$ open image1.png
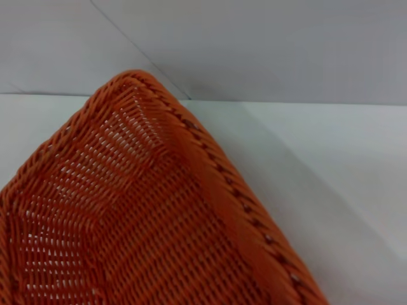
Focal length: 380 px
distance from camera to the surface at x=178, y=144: 35.5 cm
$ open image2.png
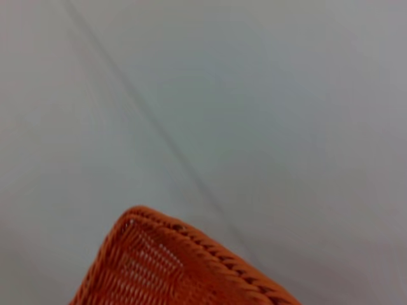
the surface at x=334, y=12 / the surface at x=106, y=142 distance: 27.8 cm
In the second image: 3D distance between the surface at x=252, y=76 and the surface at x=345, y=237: 15.0 cm
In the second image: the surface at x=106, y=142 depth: 43.4 cm
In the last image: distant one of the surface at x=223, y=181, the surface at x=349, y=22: the surface at x=223, y=181
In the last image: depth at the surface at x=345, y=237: 31.4 cm
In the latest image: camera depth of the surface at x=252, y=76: 30.1 cm
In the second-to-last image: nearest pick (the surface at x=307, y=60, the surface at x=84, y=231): the surface at x=307, y=60
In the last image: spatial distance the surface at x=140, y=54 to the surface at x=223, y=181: 14.0 cm
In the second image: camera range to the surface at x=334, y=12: 25.6 cm
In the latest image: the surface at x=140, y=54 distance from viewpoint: 34.8 cm
